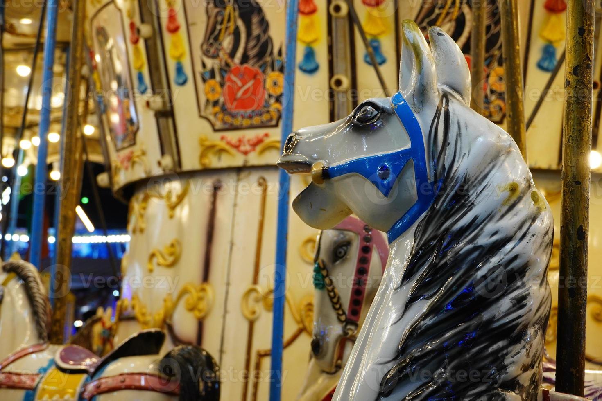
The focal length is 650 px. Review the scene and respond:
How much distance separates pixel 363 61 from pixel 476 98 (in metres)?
1.37

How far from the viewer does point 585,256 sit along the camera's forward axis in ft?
3.50

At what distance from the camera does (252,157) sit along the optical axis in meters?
3.45

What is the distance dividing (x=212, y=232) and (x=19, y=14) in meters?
3.15

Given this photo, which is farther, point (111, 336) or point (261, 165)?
point (111, 336)

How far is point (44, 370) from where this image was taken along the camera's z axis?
7.91ft

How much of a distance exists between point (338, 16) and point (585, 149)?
2268 millimetres

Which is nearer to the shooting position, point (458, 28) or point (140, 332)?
point (140, 332)

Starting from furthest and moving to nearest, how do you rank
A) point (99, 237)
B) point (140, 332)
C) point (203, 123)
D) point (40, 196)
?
point (99, 237) → point (203, 123) → point (40, 196) → point (140, 332)

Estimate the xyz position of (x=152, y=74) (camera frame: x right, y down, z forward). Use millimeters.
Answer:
(-834, -710, 3668)

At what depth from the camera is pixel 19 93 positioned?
287 inches

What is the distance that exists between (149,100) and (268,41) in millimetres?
796

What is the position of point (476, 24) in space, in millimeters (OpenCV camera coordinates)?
(541, -544, 2008)

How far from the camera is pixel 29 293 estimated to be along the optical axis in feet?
9.09

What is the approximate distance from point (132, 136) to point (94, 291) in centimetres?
687

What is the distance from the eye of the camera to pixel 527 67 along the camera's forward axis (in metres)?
3.11

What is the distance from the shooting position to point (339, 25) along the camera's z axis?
322 cm

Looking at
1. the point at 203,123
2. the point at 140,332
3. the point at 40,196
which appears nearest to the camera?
the point at 140,332

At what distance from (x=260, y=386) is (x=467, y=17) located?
2057 mm

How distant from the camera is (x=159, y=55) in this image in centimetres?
367

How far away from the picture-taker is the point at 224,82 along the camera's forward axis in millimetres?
3525

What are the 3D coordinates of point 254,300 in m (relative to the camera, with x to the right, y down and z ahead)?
(-0.24, 0.51, 3.36)

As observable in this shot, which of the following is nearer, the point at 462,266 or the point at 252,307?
the point at 462,266
